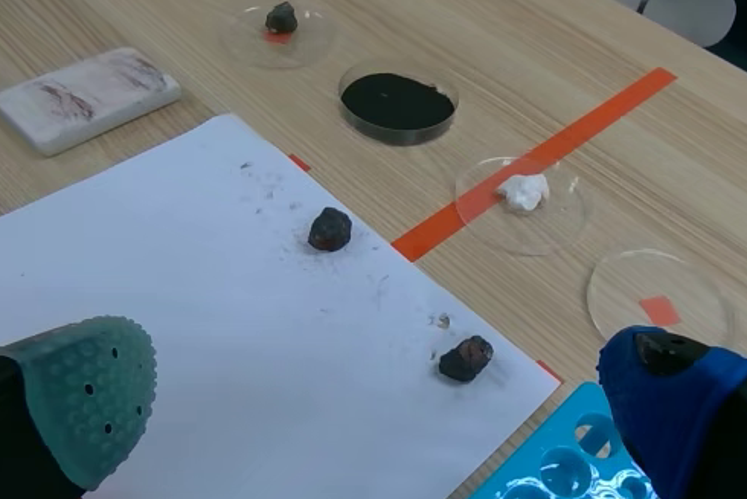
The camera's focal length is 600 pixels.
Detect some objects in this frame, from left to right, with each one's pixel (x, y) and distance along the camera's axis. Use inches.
1. dark rock: [282, 19]; 18.4 in
2. dark rock: [331, 231]; 13.8 in
3. black powder dish: [387, 101]; 17.5 in
4. dark rock: [465, 360]; 12.2 in
5. white crumpled lump: [520, 193]; 15.4 in
6. clear petri dish: [558, 223]; 15.6 in
7. clear petri dish: [641, 287]; 14.7 in

